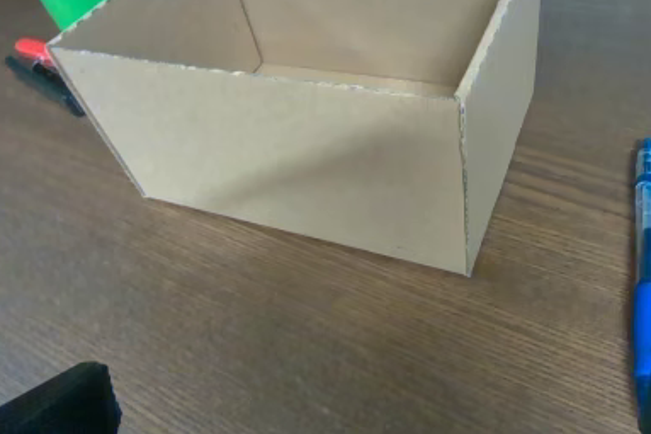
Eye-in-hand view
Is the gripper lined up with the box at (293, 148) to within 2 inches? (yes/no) Yes.
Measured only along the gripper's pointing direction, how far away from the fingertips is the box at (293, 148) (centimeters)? 14.3 centimeters.
